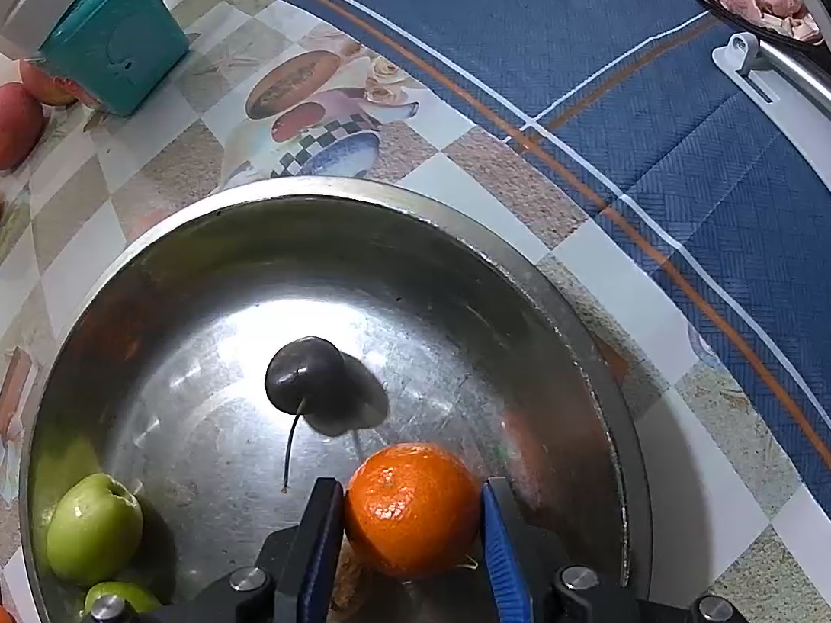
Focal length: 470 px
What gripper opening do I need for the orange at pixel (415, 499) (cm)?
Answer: 3.3cm
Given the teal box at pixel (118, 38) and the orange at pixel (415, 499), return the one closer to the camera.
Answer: the orange
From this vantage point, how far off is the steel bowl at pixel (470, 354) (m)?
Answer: 0.148m
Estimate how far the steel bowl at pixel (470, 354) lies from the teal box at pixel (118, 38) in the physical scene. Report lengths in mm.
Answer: 269mm
